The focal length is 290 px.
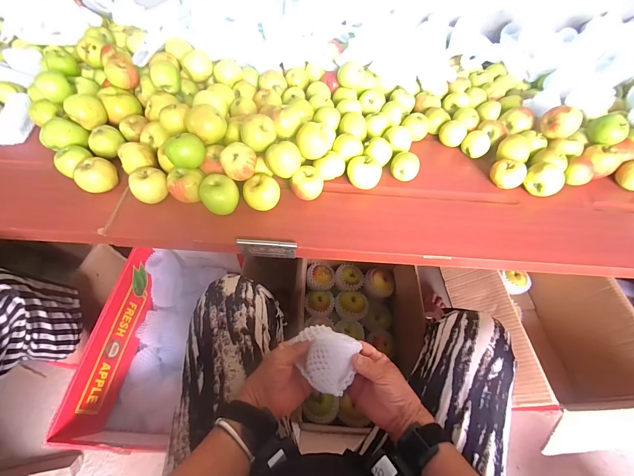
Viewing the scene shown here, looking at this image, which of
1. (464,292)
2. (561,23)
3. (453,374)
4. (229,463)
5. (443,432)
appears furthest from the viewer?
(561,23)

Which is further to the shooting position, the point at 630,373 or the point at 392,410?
the point at 630,373

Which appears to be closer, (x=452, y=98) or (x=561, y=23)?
(x=452, y=98)

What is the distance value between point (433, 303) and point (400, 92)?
581 mm

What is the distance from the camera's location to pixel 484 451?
0.34 m

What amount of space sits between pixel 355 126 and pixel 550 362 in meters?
0.88

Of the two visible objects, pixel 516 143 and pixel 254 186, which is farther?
pixel 516 143

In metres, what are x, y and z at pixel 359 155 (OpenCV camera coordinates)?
(0.083, -0.163, 0.574)

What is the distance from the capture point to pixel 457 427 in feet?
1.18

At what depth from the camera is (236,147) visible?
0.50m

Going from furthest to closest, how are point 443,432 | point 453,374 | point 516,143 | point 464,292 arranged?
1. point 464,292
2. point 516,143
3. point 453,374
4. point 443,432

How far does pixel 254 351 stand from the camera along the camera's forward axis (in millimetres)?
398

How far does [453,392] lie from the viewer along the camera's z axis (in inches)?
14.95

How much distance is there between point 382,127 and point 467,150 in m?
0.20

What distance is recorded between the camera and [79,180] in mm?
507

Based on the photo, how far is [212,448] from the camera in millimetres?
301

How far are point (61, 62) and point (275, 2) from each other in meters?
0.54

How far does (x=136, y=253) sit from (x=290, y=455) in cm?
55.2

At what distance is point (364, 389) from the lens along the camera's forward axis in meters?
0.40

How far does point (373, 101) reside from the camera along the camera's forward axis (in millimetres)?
687

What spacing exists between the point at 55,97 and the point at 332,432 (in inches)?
33.04

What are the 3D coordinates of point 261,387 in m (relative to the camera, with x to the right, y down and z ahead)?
(-0.067, 0.182, 0.354)

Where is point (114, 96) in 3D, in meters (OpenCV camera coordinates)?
(-0.415, -0.289, 0.594)
